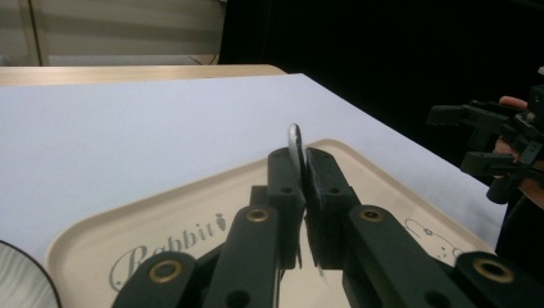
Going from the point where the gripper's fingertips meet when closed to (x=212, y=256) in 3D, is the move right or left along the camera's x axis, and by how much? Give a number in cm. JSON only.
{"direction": "left", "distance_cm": 2.4}

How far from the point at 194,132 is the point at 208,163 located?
0.061 metres

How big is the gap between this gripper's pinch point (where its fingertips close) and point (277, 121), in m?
0.347

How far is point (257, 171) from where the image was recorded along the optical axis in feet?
1.084

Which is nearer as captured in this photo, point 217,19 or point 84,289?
point 84,289

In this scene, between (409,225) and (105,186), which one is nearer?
(105,186)

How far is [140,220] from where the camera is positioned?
0.760 feet

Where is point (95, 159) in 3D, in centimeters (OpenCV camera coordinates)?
(-17.4, 0.5, 27.3)

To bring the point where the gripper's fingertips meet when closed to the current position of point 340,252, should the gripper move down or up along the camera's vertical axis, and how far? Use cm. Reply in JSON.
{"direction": "down", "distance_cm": 2.1}

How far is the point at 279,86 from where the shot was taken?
582mm

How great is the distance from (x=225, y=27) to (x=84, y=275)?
1.358 metres

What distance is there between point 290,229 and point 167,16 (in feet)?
5.366

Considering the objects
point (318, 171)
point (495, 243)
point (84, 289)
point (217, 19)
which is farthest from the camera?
point (217, 19)

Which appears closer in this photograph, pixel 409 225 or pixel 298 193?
pixel 298 193

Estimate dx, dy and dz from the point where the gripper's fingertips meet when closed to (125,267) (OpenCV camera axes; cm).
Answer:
(-11.5, 7.4, 8.4)

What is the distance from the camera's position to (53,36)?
1.167 meters

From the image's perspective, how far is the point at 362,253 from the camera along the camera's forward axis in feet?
0.207

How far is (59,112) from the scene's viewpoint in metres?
0.312

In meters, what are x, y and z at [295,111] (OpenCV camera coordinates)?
(0.043, -0.079, 0.510)

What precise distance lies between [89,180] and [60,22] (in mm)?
1290

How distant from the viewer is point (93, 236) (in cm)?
20.8

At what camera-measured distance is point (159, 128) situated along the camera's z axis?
34.3 centimetres

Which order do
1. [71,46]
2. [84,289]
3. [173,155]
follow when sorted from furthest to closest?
[71,46] → [173,155] → [84,289]

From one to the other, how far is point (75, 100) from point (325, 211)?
37.3 centimetres

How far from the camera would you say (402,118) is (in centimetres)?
111.2

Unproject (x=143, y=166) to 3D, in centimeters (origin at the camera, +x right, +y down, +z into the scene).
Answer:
(-13.3, 1.2, 28.5)

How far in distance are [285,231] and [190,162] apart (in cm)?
25.2
